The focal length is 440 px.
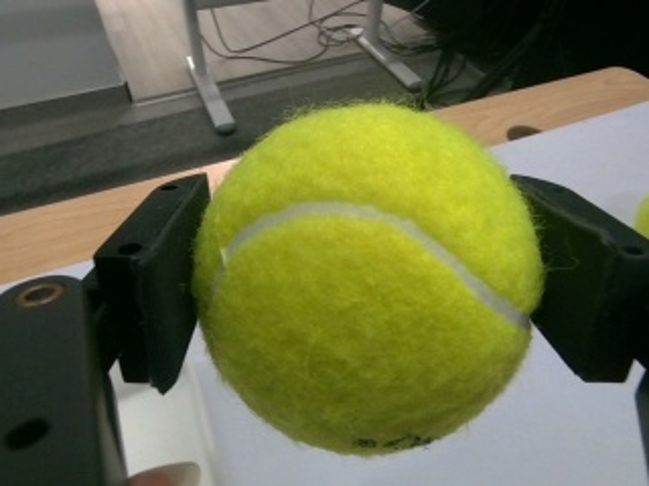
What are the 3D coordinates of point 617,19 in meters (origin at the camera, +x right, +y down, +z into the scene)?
(0.847, -0.648, 1.254)

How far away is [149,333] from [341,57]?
2047 millimetres

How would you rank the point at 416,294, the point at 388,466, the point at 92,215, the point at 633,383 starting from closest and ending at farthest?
the point at 416,294 < the point at 388,466 < the point at 633,383 < the point at 92,215

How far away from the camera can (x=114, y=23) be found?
6.800 feet

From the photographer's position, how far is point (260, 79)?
179.8 cm

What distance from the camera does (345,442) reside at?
0.083 m

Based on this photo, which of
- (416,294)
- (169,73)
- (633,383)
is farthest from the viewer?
(169,73)

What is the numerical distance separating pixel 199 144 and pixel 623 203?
134.4cm

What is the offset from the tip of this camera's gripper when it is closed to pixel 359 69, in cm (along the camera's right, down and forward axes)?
(14.6, -73.7, 177.3)

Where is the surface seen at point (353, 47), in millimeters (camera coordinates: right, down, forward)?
(135, -897, 2013)

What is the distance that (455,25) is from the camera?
1.857 m

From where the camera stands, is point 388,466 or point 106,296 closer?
point 106,296

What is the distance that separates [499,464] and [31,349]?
0.851 feet

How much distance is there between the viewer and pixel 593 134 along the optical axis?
46.7 centimetres

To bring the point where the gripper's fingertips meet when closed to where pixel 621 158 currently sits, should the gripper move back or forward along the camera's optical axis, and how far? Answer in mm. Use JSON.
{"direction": "forward", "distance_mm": 332}

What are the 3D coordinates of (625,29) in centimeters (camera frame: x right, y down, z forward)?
(86.7, -61.6, 124.8)

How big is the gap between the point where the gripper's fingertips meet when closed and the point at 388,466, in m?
0.193

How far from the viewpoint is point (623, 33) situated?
125.7cm

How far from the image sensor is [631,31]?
123.9cm

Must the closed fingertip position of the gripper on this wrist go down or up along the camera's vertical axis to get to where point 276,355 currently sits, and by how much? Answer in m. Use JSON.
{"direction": "down", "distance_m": 0.024}

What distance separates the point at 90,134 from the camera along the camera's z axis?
1.511m

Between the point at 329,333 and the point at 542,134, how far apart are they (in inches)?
18.43

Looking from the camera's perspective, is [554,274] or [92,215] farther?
[92,215]

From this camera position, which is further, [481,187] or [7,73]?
[7,73]

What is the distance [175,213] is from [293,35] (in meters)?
2.211

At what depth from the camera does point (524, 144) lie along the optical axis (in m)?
0.449
